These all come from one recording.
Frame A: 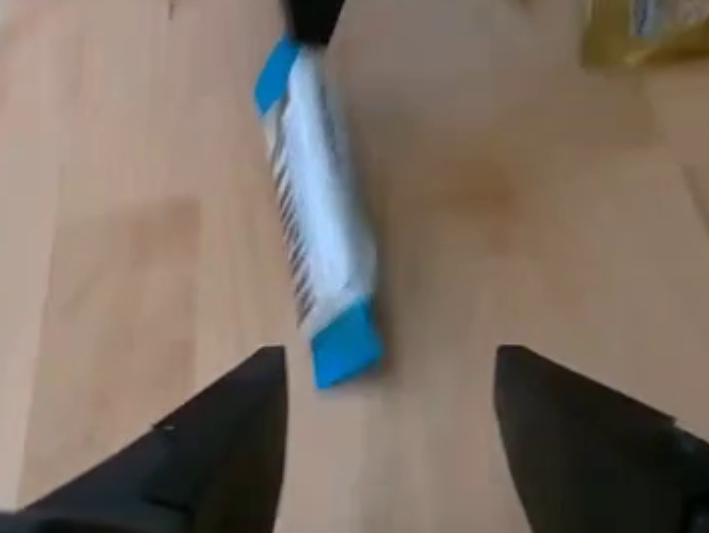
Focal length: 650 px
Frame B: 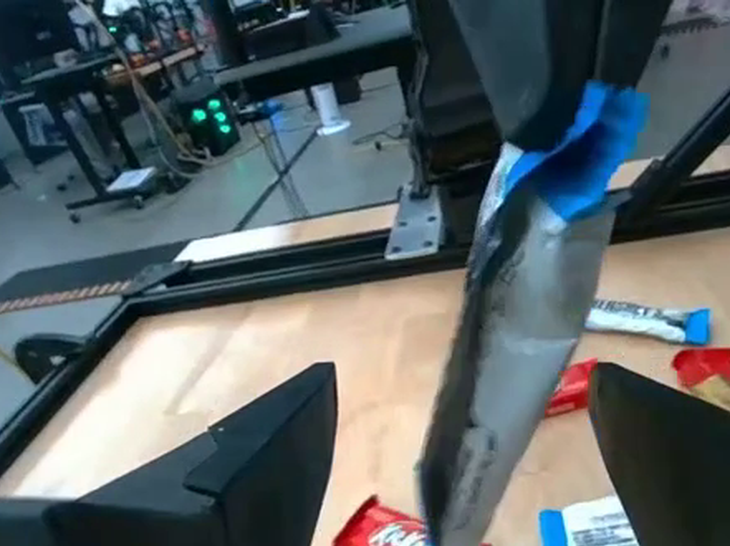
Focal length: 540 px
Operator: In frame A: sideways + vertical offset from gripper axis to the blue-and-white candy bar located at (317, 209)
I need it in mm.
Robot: left: 14 millimetres, then up: 16 millimetres
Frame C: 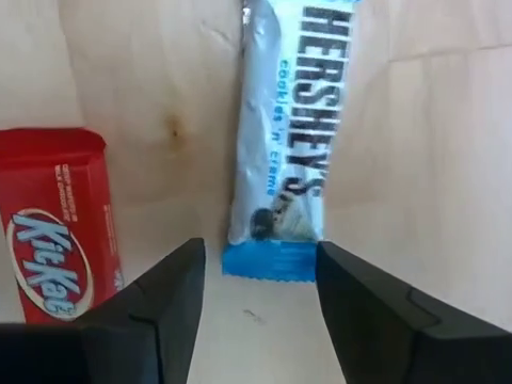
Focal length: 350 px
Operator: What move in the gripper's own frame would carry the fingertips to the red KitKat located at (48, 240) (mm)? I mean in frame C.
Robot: left: 63 millimetres, then up: 9 millimetres, then back: 8 millimetres
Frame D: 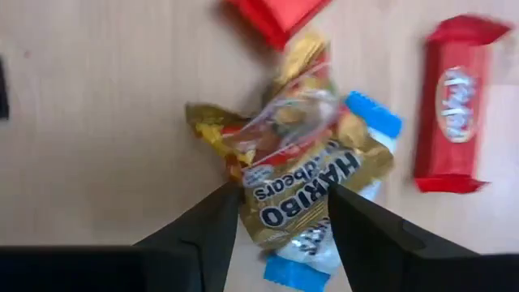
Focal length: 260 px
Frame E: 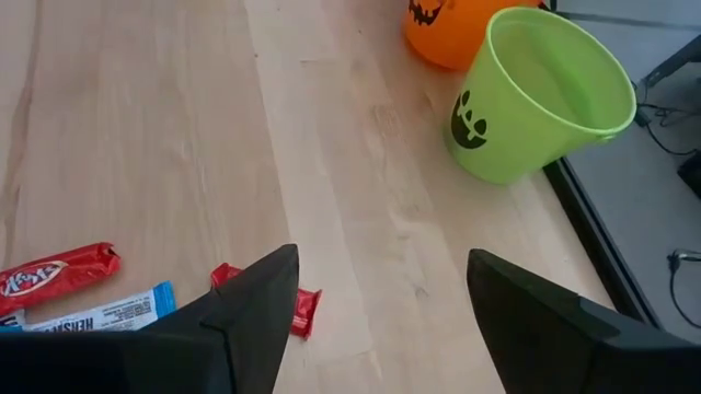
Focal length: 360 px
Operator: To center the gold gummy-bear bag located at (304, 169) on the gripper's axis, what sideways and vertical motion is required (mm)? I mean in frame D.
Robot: right: 6 millimetres, then up: 10 millimetres
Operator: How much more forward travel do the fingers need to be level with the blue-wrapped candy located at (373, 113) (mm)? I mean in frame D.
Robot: approximately 25 millimetres
